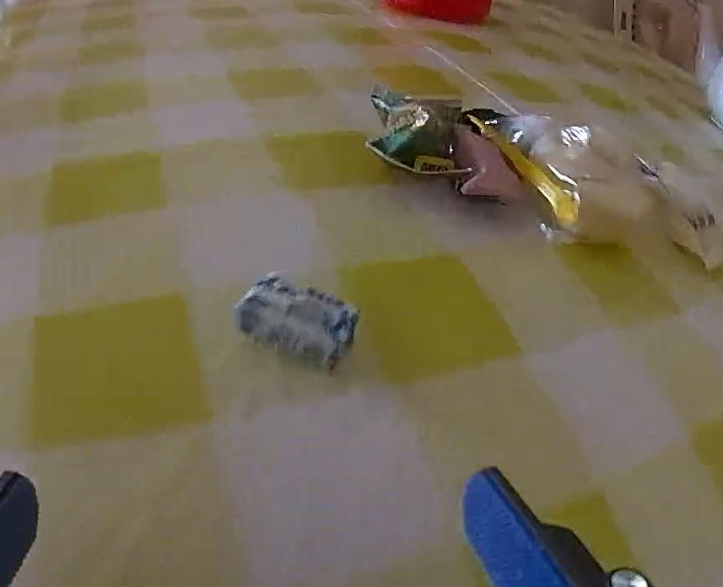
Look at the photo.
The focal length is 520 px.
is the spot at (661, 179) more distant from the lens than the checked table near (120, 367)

Yep.

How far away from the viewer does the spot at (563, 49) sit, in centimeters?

57.7 centimeters.

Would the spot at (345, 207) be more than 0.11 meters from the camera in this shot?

Yep.

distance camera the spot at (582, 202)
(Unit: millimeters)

224 millimeters.

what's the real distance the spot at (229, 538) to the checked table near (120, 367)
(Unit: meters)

0.068 meters.

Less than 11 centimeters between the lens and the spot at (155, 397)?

Nope.

